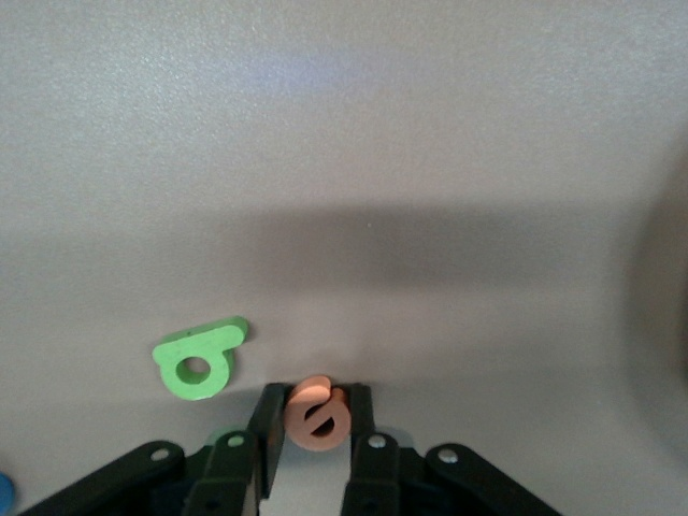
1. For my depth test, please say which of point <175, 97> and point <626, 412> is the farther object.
point <626, 412>
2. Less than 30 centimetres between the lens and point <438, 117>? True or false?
true
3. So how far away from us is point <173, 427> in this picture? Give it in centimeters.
16
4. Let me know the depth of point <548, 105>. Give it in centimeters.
14
